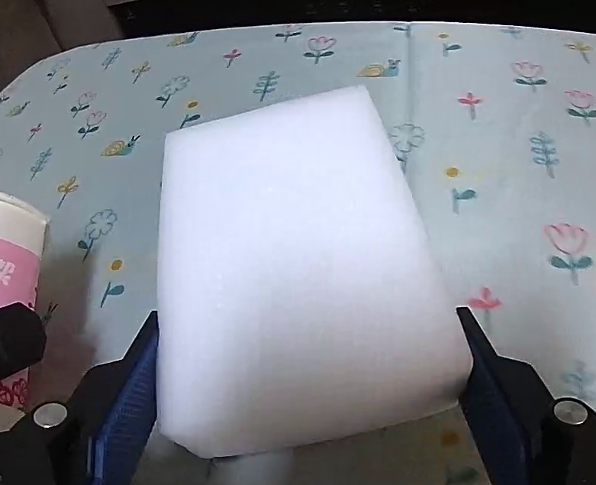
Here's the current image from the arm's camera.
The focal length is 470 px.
From where this photo was taken, how far away is the surface at (283, 227) (inches)? No need to be exact. Answer: It's about 5 inches away.
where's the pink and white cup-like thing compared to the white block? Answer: it's to the left of the white block, at the edge of the view.
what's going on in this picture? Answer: a gripper with black and blue fingers is around a white block over a light blue cloth printed with flowers and snails.
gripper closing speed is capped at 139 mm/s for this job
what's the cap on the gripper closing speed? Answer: 139 mm/s
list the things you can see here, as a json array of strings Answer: ["white block", "patterned light blue cloth", "pink and white cup-like container", "gripper fingers"]
I want to know how far the white rectangular foam sponge block at (300, 266) is from the camera. Measure in inches. No need to be exact. Answer: Estimated at 4 inches.
